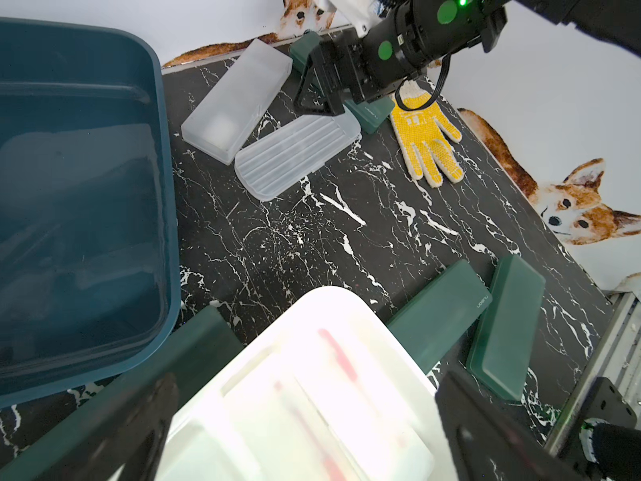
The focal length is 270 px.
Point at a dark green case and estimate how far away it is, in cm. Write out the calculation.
Position in the image: (504, 338)
Edge pixels: (492, 390), (521, 258)
Size in the image = √((521 − 492)² + (390 − 258)²) = 135 px
True size ≈ 19.7 cm
Depth = focal length × true size ÷ size in the image = 270 × 19.7 ÷ 135 = 39.4 cm
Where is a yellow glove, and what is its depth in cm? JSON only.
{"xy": [426, 149], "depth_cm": 48.2}
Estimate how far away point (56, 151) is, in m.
0.318
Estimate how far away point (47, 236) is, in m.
0.287
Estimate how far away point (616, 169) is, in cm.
46.8
